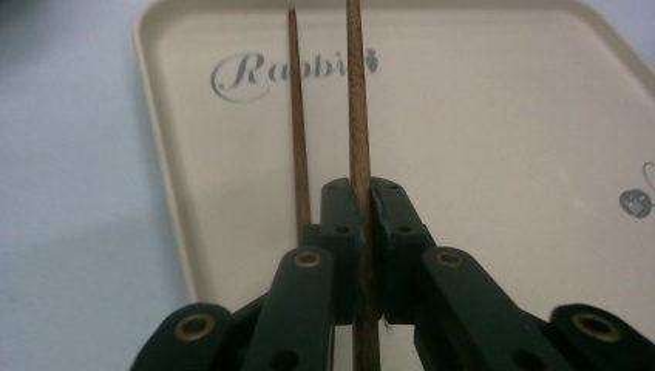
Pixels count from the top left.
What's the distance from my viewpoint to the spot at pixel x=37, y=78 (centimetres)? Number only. 14.5
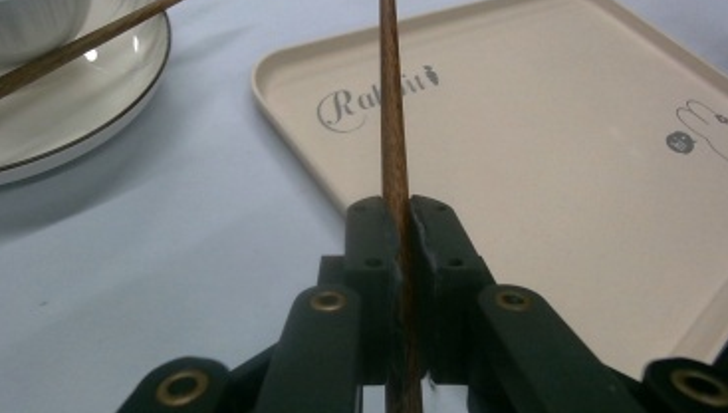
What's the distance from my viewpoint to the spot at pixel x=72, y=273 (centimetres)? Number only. 16.9
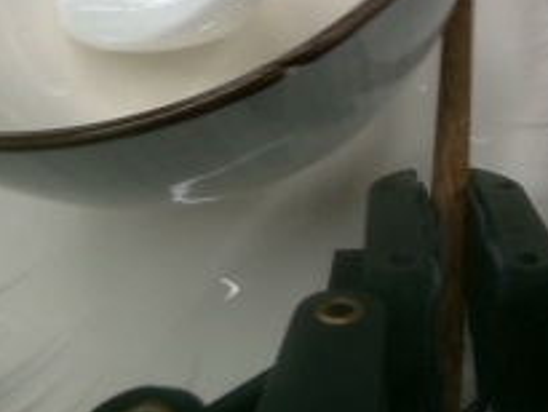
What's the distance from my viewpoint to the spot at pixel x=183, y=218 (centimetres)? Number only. 13.9
